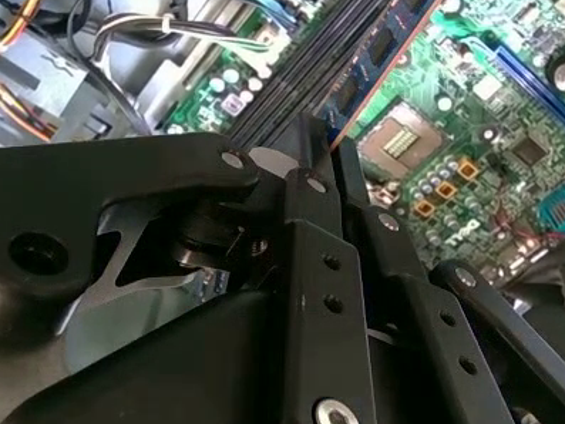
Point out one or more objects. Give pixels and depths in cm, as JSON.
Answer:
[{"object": "ram", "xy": [399, 20], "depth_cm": 15.0}]

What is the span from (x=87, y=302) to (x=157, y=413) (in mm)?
31

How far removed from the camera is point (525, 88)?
319 mm

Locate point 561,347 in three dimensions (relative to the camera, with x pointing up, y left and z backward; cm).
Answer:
(-7.0, -14.4, -29.1)

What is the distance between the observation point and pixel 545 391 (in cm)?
9.5

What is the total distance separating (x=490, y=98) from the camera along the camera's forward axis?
323mm

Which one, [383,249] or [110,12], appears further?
[110,12]

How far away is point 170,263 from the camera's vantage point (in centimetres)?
10.8

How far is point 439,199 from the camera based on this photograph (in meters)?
0.366

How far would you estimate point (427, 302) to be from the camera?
9.4cm

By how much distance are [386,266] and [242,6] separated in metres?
0.232

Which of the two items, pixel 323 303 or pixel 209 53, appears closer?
pixel 323 303

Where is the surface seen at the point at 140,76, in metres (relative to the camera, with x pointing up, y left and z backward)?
(0.081, 0.084, -0.330)

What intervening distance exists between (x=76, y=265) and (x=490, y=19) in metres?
0.286

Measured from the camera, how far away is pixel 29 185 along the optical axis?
78mm

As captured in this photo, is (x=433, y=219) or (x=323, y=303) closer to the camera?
(x=323, y=303)

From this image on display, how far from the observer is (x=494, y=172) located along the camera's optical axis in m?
0.353
